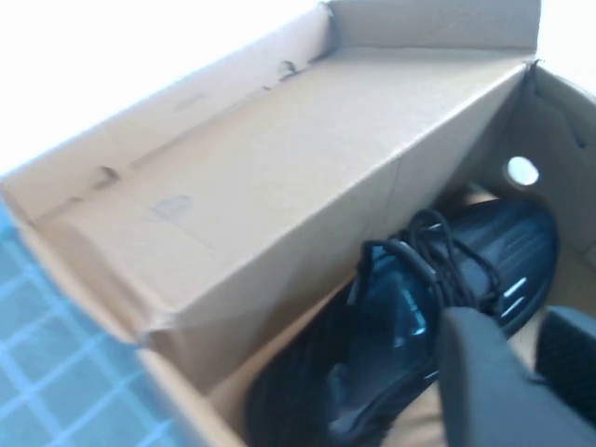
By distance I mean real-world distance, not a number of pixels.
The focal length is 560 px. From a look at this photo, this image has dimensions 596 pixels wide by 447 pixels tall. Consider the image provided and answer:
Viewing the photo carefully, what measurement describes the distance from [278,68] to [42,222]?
0.763 ft

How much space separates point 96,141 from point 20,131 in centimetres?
5.3

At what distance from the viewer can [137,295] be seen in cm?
28.2

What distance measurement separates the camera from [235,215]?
32.0cm

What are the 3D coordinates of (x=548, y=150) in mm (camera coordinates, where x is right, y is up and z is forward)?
(179, 61, 404)

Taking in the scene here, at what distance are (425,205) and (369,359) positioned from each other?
0.495 ft

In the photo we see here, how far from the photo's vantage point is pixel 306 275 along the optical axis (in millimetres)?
348

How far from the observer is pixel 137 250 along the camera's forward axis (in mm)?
321

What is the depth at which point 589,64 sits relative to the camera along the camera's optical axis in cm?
57.0

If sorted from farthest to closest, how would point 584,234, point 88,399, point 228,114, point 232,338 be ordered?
1. point 228,114
2. point 584,234
3. point 88,399
4. point 232,338

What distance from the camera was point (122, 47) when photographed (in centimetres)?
39.6

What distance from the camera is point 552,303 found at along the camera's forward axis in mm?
422

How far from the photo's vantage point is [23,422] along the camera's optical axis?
1.233ft

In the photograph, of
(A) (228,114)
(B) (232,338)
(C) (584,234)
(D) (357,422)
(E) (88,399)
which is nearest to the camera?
(D) (357,422)

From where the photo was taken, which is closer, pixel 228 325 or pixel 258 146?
pixel 228 325

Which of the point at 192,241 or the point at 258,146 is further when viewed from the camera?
the point at 258,146

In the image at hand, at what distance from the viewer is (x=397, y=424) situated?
14.65 inches

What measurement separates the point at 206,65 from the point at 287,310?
0.712 feet

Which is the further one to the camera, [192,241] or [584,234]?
[584,234]

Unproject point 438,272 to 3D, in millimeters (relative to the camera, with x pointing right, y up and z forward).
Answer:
(86, -22, 339)

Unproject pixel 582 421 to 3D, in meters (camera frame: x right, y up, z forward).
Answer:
(0.048, -0.031, 0.094)

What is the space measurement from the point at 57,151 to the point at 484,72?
304 mm

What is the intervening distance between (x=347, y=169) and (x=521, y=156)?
6.91 inches
